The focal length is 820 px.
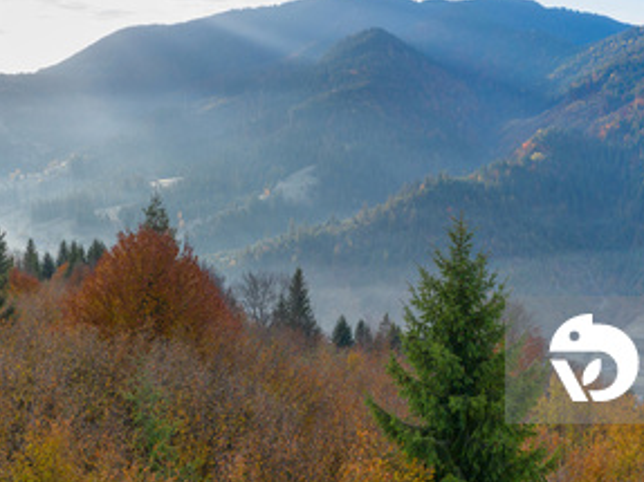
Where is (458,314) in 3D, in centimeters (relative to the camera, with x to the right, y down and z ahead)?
(346, 196, 2288)

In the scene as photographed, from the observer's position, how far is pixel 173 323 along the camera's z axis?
143 ft

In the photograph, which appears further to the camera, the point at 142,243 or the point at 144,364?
the point at 142,243

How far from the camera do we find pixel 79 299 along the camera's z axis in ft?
144

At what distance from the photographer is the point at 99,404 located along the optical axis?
29200mm

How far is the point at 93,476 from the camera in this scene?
2145 cm

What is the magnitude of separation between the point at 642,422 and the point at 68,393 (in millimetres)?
45888

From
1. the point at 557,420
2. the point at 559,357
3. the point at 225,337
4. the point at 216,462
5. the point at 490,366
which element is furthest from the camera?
the point at 557,420

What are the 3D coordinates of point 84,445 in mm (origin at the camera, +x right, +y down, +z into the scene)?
(-7055, 6125, 23699)

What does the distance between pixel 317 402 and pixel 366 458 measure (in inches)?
649

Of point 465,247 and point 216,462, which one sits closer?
point 465,247

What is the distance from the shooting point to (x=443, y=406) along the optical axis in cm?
2307

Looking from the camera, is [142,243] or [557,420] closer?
[142,243]

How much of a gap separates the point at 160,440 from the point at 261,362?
66.6 feet

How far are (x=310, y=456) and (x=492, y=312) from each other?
26.9 feet

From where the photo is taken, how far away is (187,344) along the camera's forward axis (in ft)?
135

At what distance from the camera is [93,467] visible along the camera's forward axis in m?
24.0

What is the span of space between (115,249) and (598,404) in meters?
42.9

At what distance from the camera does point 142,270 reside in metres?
43.5

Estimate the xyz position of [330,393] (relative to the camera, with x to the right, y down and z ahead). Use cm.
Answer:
(33, 799, 4402)

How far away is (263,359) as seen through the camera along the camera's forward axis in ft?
153

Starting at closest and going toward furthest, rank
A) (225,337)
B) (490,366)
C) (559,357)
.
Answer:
(490,366)
(559,357)
(225,337)

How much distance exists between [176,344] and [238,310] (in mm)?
40168
